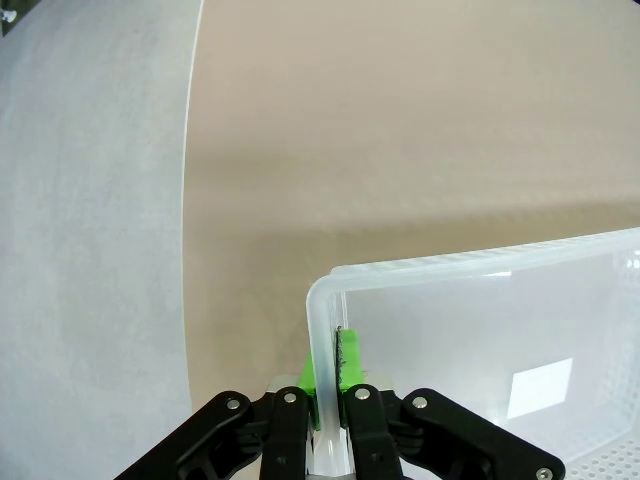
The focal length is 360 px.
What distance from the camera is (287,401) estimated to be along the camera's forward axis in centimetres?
10.2

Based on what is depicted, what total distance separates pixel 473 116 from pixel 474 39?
0.161ft

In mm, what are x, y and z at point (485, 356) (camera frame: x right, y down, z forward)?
(96, 65, 189)

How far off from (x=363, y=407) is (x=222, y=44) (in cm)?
18.8

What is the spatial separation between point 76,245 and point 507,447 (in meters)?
1.31

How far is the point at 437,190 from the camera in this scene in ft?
0.60

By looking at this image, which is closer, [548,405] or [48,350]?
[548,405]

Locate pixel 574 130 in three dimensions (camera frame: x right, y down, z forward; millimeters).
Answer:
(158, -71, 177)

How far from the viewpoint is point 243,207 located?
0.605 ft

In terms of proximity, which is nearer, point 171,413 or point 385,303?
point 385,303

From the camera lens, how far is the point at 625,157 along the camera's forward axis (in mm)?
179

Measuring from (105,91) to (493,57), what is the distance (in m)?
1.23

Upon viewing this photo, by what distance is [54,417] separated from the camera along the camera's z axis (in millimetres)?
1109

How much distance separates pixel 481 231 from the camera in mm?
184

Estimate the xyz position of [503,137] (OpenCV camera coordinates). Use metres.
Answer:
(0.103, -0.060, 0.179)

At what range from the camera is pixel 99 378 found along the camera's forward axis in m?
1.09

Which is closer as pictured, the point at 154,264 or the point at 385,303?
the point at 385,303

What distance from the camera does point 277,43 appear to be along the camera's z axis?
0.17 meters

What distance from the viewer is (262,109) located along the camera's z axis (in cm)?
17.9

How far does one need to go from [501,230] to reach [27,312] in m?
1.54

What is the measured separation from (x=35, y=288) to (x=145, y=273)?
1.715 ft
